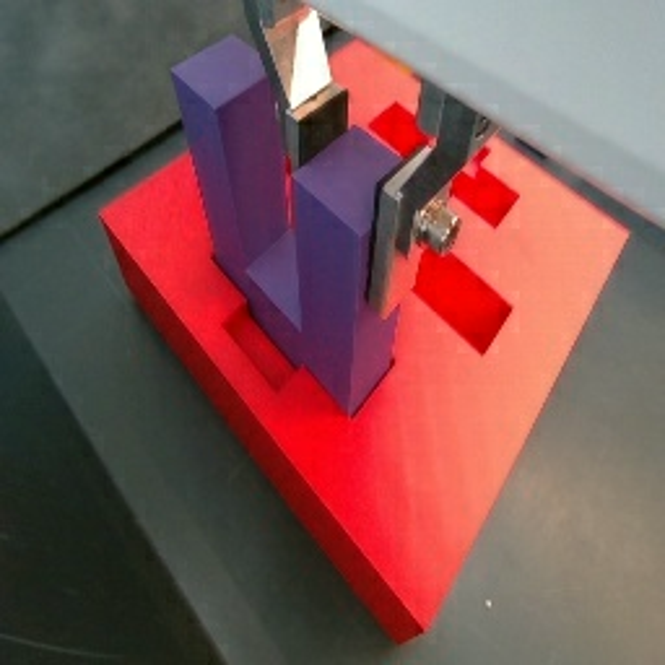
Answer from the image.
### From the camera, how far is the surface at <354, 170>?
5.2 inches, roughly.

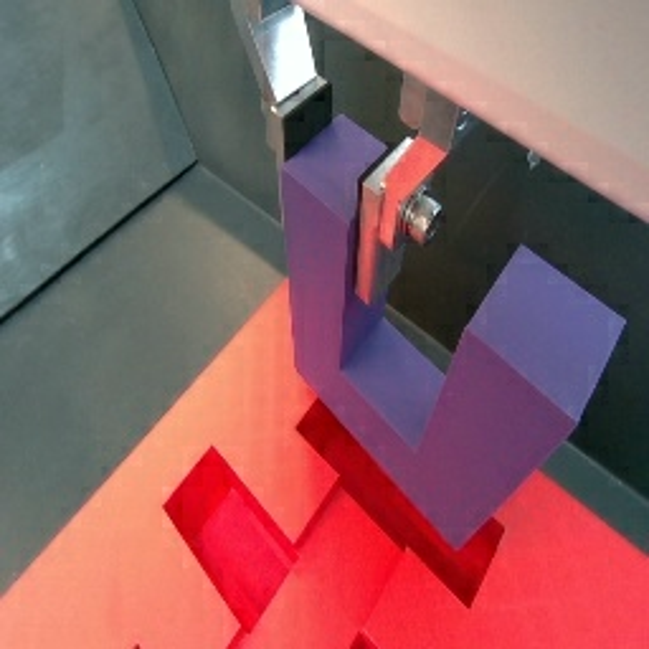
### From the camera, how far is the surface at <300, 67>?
5.1 inches, roughly.

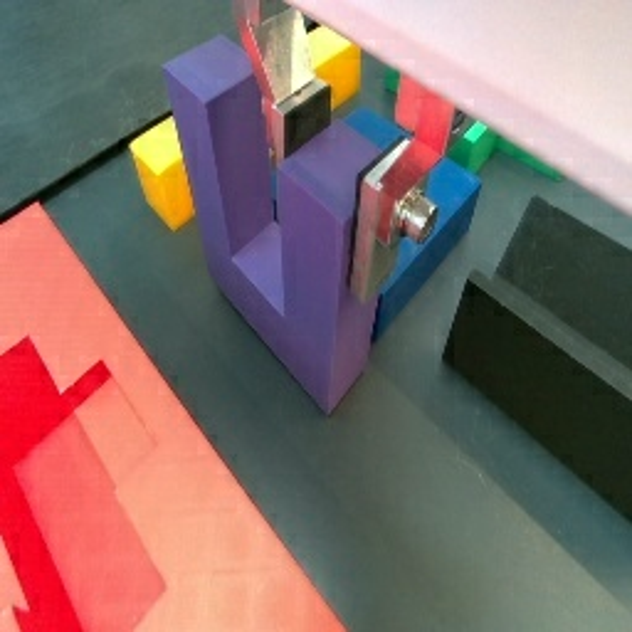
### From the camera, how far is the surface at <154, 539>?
4.7 inches, roughly.

